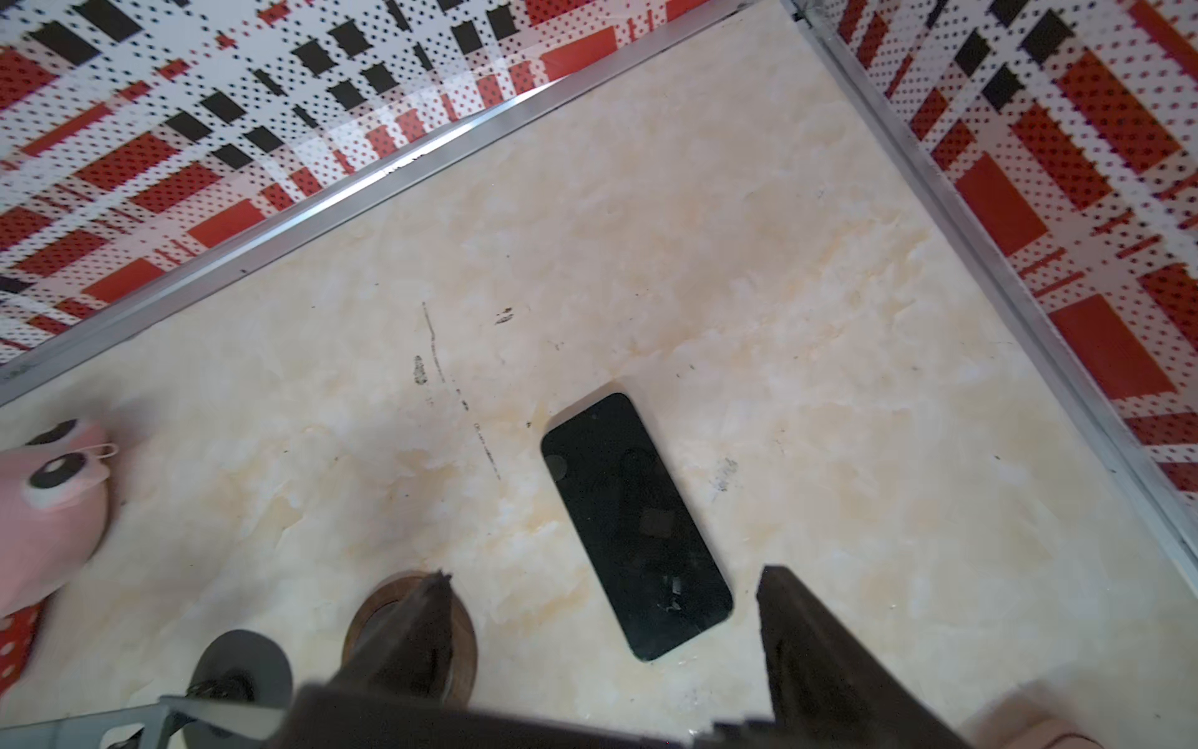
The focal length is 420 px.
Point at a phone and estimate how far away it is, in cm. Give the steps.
Pixel: (663, 583)
Opposite edges: (586, 550), (682, 500)
Span in the image = √((682 - 586)² + (550 - 500)²) = 108 px
True span ≈ 6.9 cm
Distance from the camera = focal length × true span / span in the image = 420 × 6.9 / 108 = 26.8 cm
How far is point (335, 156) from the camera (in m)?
0.381
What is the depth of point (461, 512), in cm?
29.2
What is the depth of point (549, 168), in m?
0.339
